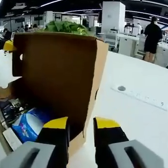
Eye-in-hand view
How far does the brown cardboard shoe box seen at (56, 79) lie from the point of view of this shot?
22.6 centimeters
Is the blue soft packet seen at (29, 126) farther from the camera than the point at (42, 47), or is it the other way around?
the point at (42, 47)
Which has more distance from the camera: the point at (137, 18) or the point at (152, 23)?
the point at (137, 18)
Judge whether the point at (98, 136) lies more than 3.3 centimeters away from the camera. Answer yes or no.
yes
Is the point at (67, 17) out past 250 centimeters from the camera? Answer yes or no.
yes
